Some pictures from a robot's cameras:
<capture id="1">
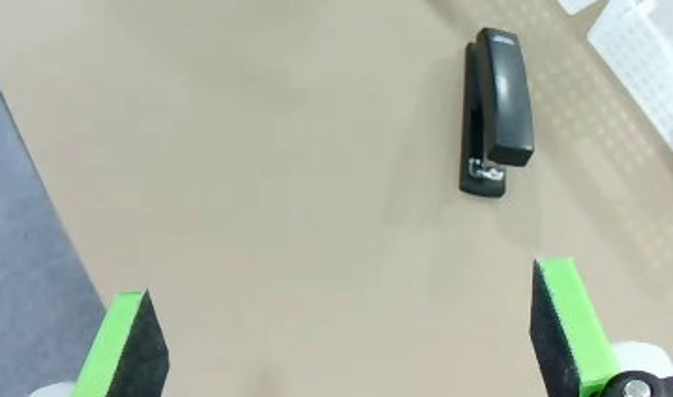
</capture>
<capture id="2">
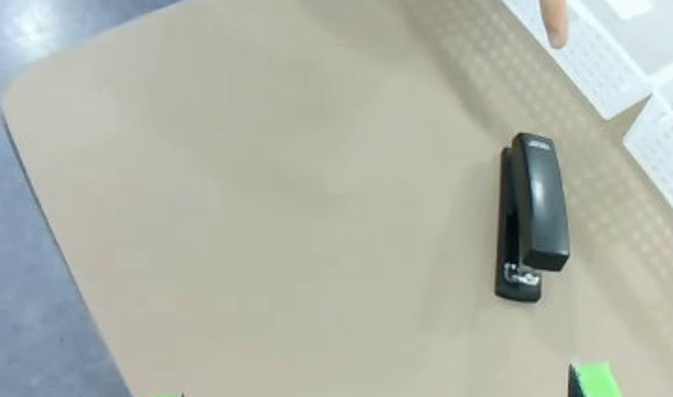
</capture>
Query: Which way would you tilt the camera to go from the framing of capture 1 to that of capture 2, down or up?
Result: up
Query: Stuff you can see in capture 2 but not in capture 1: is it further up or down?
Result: up
